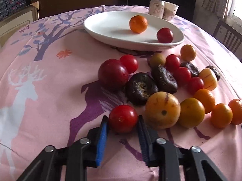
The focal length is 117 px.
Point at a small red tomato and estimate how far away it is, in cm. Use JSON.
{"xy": [123, 118], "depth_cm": 10.6}
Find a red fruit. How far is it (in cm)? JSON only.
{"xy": [164, 35], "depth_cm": 21.9}
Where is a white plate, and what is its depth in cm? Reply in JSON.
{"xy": [104, 28], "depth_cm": 27.7}
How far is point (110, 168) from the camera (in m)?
0.097
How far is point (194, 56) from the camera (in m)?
0.210
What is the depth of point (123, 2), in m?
0.932
